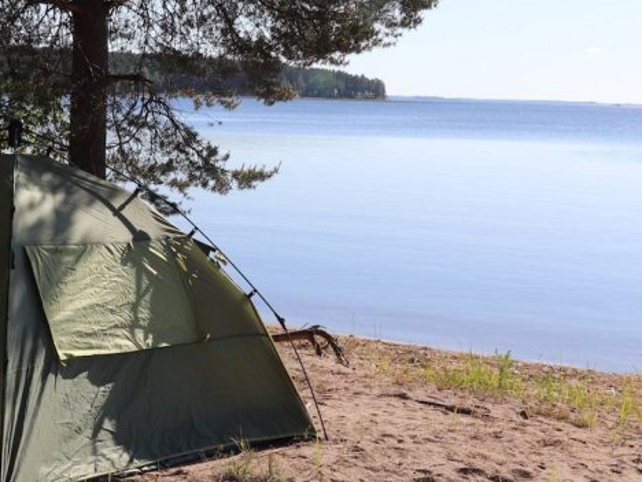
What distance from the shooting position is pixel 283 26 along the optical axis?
10302mm

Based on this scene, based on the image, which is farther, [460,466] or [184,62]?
[184,62]

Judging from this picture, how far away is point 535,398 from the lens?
9.77 metres

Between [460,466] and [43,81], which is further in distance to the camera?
[43,81]

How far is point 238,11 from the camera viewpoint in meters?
10.3

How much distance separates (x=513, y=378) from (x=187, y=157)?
12.3 feet

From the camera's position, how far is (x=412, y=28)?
430 inches

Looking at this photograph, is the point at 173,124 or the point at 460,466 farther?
the point at 173,124

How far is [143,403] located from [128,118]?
4186mm

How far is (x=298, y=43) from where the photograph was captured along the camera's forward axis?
1029 cm

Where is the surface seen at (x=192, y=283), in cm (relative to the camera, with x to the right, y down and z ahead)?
(-84, 27, 716)

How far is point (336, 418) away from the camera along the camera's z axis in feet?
27.1

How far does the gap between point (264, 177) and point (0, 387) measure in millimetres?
5456

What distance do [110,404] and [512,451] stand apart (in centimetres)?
282

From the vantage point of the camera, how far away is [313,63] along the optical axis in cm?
1068

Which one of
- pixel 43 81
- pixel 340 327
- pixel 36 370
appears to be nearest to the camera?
pixel 36 370

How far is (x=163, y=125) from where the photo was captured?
34.1 feet

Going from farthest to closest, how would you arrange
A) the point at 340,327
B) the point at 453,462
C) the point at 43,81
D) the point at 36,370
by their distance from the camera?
the point at 340,327
the point at 43,81
the point at 453,462
the point at 36,370

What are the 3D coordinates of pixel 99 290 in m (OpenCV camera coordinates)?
(-1.34, 0.30, 6.61)

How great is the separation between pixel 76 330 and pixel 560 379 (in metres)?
6.41

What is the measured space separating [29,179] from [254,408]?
2.11 m

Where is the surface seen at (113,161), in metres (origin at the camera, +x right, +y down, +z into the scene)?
(-2.00, -0.77, 10.47)

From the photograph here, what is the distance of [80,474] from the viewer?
246 inches
